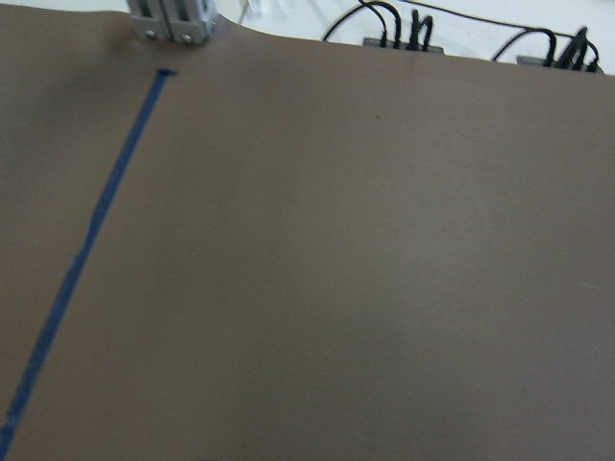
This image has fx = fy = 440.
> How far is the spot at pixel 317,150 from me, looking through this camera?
The distance from the camera to the spot at pixel 317,150 is 0.342 metres.
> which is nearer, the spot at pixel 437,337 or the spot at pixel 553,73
Out of the spot at pixel 437,337 and the spot at pixel 553,73, closest to the camera is the spot at pixel 437,337.
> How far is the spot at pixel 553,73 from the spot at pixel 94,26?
Measured point to point, the spot at pixel 553,73 and the spot at pixel 94,26 are 0.404 metres apart.
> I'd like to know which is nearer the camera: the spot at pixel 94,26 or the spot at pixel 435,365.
Between the spot at pixel 94,26 and the spot at pixel 435,365, the one closer to the camera is the spot at pixel 435,365.
